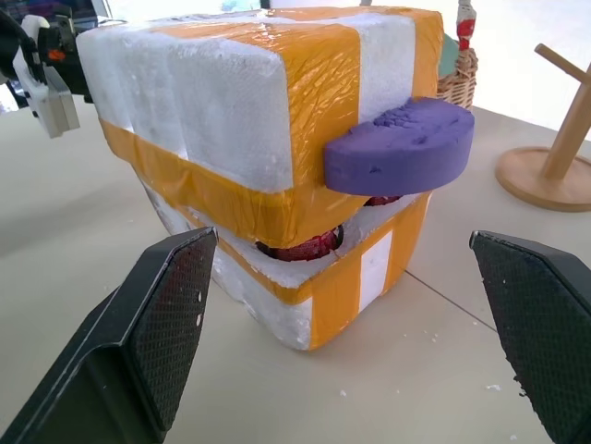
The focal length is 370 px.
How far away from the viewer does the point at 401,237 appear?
291 millimetres

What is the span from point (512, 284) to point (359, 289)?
0.672ft

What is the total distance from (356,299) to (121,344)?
0.249 m

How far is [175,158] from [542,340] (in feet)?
0.667

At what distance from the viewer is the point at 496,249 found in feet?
0.298

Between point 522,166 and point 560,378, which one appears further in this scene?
point 522,166

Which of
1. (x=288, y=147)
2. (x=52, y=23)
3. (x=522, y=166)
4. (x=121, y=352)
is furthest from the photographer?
(x=522, y=166)

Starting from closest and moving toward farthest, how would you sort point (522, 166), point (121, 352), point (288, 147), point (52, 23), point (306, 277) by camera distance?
point (121, 352) → point (288, 147) → point (306, 277) → point (52, 23) → point (522, 166)

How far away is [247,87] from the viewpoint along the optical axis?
13.4 cm

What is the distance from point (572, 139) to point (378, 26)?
15.23 inches

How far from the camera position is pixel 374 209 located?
27.1cm

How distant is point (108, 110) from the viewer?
0.915ft

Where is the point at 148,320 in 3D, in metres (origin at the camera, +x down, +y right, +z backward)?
(0.017, -0.025, -0.062)

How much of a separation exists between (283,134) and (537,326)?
102 mm

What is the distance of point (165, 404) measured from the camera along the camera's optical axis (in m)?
0.067

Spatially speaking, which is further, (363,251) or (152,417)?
(363,251)

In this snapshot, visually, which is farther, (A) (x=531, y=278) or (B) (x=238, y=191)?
(B) (x=238, y=191)

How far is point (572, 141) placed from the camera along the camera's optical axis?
1.383ft

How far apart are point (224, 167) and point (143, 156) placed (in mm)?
120

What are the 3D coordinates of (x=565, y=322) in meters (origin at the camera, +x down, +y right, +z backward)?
(0.018, 0.050, -0.066)

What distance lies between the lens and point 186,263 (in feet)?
0.262

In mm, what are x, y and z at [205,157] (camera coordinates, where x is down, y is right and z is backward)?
(-34, -45, -190)

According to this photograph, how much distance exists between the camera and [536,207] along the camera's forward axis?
0.420 meters
